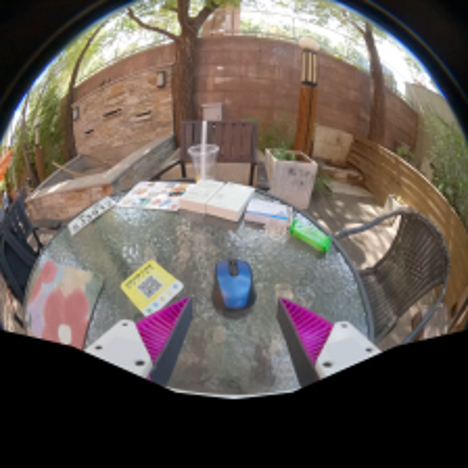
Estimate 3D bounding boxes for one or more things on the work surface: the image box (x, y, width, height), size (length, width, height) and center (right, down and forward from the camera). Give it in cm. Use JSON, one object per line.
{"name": "blue computer mouse", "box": [213, 259, 42, 52], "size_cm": [7.8, 5.4, 3.1], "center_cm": [0.0, 7.6, 25.8]}

